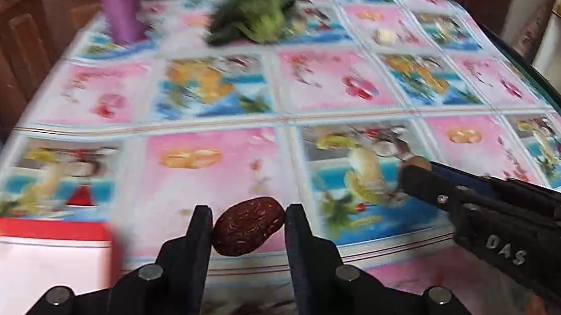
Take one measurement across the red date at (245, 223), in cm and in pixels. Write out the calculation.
Real size ≈ 1.9 cm
Endpoints: (232, 205), (261, 246)
Apparent size = √((261 − 232)² + (246 − 205)²) = 50 px
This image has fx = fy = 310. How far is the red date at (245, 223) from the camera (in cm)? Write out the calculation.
Depth = focal length × real size ÷ apparent size = 310 × 1.9 ÷ 50 = 11.8 cm
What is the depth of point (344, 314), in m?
0.07
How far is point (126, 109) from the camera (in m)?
0.32
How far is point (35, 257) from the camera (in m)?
0.18
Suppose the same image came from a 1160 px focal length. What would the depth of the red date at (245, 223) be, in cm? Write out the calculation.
Depth = focal length × real size ÷ apparent size = 1160 × 1.9 ÷ 50 = 44.1 cm
